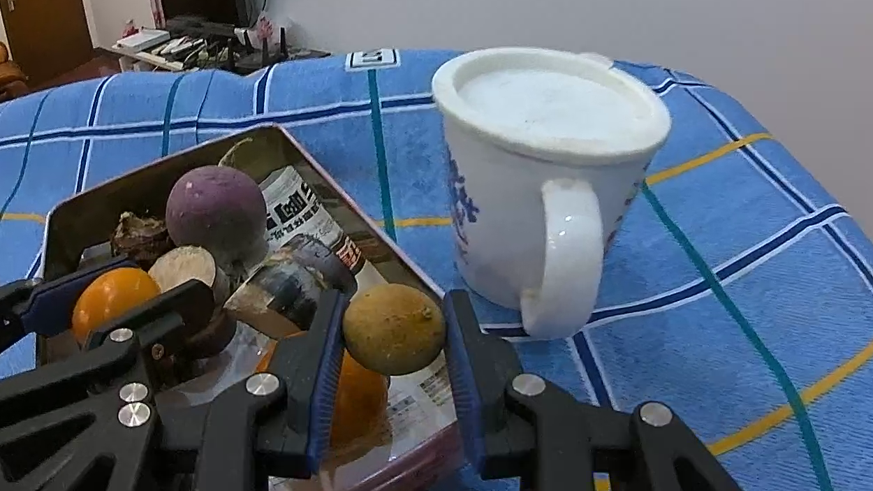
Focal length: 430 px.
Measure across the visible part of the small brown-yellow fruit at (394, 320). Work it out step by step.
True span ≈ 2.5 cm
Edges: (394, 283), (394, 375)
Apparent span = 375 - 283 = 92 px
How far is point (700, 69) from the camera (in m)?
0.78
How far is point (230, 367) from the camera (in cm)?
16.6
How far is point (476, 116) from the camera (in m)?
0.14
